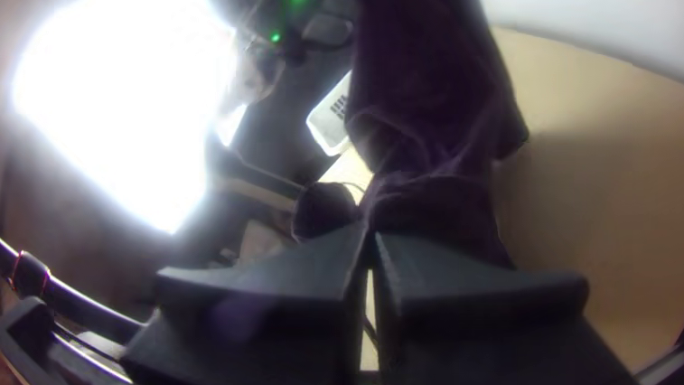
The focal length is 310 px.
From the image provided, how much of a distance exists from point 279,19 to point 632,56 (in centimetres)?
80.8

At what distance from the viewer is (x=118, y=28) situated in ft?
2.111

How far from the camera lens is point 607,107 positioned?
1.356ft

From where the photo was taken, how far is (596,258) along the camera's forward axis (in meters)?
0.346

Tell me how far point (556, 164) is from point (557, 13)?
1.602ft

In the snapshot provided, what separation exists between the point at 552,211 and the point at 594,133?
0.577 feet

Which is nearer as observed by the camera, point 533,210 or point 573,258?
point 573,258

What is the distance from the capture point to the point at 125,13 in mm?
631

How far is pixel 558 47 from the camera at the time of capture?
0.543 meters

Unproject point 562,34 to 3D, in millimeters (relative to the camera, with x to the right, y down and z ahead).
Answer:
(625, -431, 631)

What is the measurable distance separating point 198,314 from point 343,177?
2.662 ft

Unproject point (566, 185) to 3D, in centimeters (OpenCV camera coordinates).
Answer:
(37.9, 0.2, 43.1)

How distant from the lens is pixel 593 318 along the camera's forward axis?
0.311 metres

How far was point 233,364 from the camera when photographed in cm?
3.8

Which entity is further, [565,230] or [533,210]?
[533,210]

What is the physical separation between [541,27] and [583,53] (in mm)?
272

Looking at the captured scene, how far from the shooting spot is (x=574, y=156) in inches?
17.23

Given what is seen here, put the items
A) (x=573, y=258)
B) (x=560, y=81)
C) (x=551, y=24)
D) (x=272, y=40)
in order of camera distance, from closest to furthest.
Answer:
(x=272, y=40)
(x=573, y=258)
(x=560, y=81)
(x=551, y=24)

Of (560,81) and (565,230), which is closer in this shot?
(565,230)

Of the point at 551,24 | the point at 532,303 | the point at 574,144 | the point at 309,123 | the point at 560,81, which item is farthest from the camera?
the point at 309,123

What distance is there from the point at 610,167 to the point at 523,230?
0.193 m

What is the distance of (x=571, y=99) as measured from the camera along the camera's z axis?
0.478m

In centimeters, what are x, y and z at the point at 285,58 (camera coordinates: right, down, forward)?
(-6.5, -14.3, 31.1)
